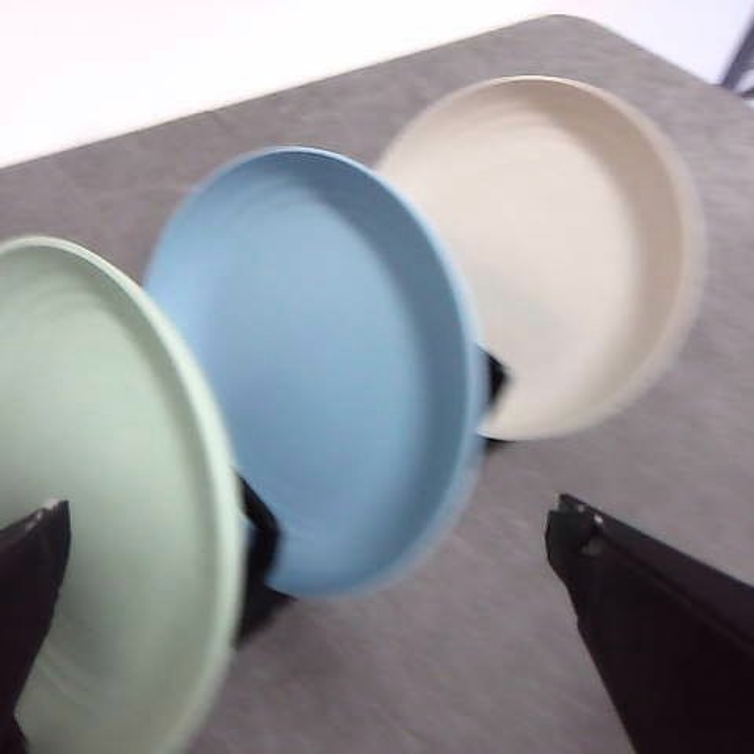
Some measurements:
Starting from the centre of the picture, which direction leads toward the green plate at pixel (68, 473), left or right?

left

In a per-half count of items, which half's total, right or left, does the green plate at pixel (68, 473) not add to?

right

